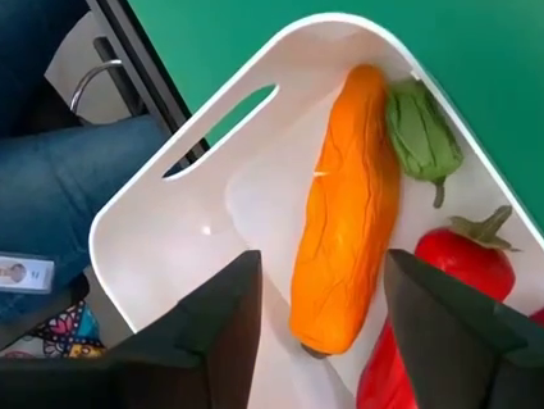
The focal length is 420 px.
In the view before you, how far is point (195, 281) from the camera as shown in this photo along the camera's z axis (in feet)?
0.669

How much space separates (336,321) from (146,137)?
53.8 cm

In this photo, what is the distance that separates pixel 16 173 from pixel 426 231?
609mm

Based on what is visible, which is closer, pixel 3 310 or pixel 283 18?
pixel 283 18

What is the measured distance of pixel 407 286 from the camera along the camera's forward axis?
0.092 meters

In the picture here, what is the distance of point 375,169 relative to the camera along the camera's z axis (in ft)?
0.544

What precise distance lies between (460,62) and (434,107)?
0.036 metres

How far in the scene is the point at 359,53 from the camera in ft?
0.504

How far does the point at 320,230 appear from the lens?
0.567 ft

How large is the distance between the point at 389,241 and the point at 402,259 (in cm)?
9.7

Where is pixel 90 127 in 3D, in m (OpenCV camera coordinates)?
(-0.289, -0.123, 0.667)

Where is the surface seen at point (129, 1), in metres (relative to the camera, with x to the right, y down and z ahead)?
(-0.079, -0.113, 0.231)

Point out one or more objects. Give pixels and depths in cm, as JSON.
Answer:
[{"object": "badge", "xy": [5, 272], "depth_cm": 61.0}, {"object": "orange carrot", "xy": [346, 210], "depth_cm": 16.7}]

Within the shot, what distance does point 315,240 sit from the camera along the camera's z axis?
0.175m

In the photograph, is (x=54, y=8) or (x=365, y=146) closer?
(x=365, y=146)

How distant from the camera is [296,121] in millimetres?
198

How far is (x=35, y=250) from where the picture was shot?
24.42 inches

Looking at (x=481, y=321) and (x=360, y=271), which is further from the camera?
(x=360, y=271)
